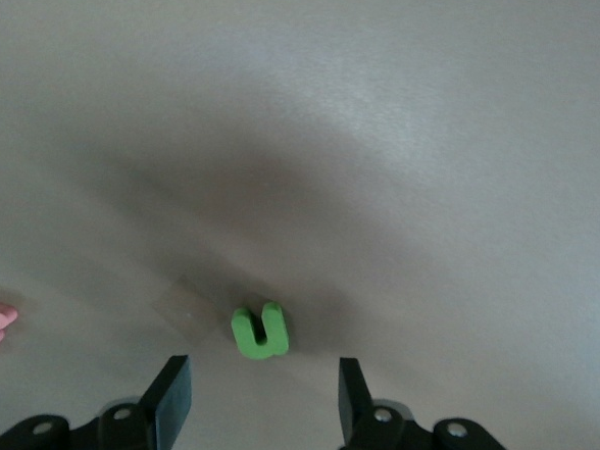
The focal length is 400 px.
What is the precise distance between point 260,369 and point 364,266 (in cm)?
7.3

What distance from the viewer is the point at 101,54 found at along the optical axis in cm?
16.1

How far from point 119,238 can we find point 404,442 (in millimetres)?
142

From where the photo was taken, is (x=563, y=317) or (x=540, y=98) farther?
(x=563, y=317)

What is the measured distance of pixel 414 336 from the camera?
0.19m

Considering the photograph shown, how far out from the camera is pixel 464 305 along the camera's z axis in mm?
186

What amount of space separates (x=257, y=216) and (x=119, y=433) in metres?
0.10

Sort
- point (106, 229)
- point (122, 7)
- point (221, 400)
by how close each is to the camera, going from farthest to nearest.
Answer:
point (221, 400)
point (106, 229)
point (122, 7)

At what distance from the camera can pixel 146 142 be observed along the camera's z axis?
0.17 metres

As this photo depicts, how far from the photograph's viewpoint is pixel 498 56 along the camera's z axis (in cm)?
16.1

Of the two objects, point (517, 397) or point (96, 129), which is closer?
point (96, 129)

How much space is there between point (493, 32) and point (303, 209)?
104mm

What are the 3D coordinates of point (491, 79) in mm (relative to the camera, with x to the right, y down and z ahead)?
(78, -60, 163)

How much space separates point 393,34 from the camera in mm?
159

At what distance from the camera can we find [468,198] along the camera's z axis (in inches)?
6.85

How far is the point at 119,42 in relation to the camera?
0.16m

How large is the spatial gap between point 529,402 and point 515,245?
0.278ft

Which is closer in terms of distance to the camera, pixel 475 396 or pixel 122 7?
pixel 122 7

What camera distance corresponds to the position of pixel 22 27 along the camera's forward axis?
15.8 centimetres

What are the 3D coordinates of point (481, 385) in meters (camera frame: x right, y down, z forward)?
(0.090, 0.080, 0.195)

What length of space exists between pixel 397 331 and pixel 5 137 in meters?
0.20

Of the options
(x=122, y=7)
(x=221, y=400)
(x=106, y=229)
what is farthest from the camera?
(x=221, y=400)

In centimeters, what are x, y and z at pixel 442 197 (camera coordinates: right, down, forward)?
(6.2, -1.2, 17.4)
